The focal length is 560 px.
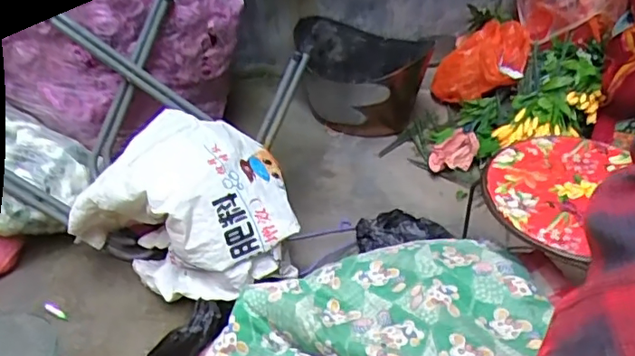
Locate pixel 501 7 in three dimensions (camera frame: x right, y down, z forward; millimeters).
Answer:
(556, -515, 1700)

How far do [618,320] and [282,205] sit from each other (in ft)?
2.44

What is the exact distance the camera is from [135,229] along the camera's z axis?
1098 millimetres

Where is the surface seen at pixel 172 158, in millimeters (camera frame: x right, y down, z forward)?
(-236, -32, 917)

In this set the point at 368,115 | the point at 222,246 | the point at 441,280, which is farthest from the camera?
the point at 368,115

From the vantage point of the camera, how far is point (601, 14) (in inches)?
57.13

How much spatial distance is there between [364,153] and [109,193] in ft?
2.29

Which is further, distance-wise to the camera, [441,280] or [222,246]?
[222,246]

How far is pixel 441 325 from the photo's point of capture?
681 millimetres

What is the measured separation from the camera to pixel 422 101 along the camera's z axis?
1.55 m

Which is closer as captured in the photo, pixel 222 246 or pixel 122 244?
pixel 222 246

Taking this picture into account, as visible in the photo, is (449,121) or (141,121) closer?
(141,121)

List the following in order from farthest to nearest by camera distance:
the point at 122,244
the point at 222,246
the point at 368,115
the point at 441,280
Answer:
the point at 368,115, the point at 122,244, the point at 222,246, the point at 441,280

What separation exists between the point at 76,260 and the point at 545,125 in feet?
3.52

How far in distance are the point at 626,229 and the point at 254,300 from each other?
60.6 centimetres

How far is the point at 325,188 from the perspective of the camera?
51.64 inches

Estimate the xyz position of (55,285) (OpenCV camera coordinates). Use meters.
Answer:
(-0.482, 0.199, 1.037)

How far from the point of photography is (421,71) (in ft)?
4.87

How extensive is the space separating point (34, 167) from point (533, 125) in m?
1.10

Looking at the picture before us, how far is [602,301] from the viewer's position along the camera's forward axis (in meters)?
0.24

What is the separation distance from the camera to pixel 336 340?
27.51 inches

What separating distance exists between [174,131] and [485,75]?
923 mm

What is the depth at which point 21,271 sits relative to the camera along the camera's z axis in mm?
1049
